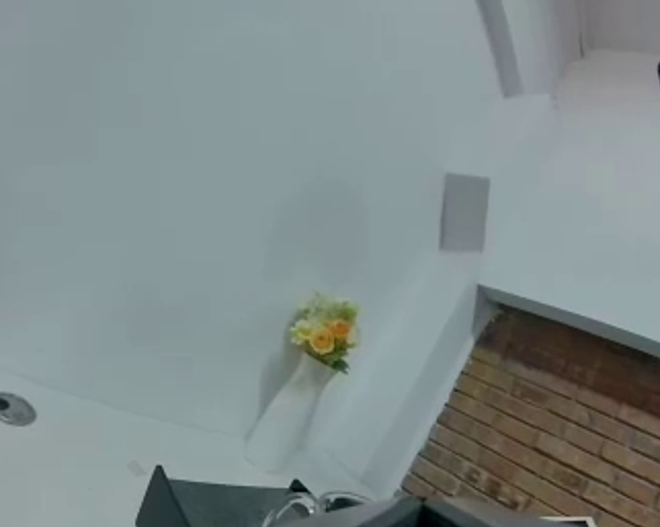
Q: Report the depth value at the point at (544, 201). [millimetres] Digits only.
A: 848
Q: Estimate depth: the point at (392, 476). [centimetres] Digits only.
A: 71.9
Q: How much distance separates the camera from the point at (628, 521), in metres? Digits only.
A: 0.321
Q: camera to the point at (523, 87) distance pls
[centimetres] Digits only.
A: 93.2
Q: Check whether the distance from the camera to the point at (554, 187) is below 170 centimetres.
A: yes
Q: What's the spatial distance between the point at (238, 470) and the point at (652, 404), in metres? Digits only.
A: 0.983
